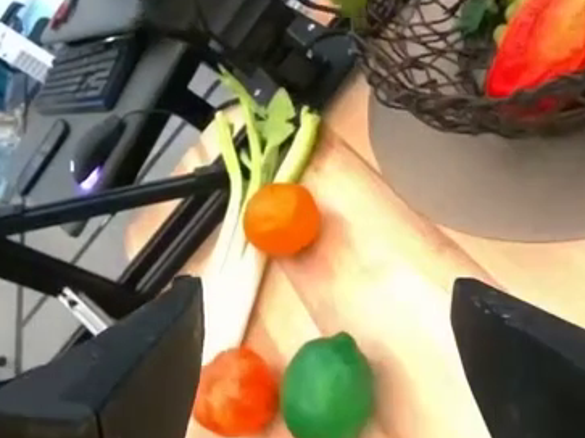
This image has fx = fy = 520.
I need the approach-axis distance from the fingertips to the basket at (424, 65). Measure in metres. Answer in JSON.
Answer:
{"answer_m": 0.419}
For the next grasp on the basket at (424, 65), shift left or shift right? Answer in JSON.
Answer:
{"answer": "right"}
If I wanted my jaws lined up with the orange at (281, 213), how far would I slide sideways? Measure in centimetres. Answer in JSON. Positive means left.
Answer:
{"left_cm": 1.6}
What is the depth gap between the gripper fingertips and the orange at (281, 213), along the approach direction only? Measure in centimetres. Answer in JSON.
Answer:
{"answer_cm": 36.2}
